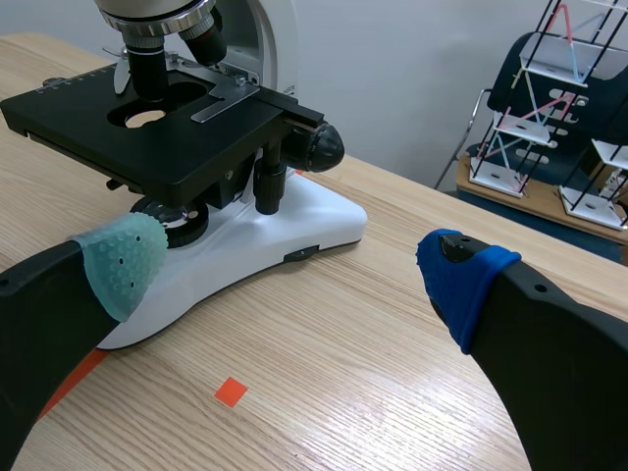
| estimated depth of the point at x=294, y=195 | 42 centimeters. |
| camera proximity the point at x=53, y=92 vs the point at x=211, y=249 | The point at x=53, y=92. |
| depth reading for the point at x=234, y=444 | 28 centimeters. |
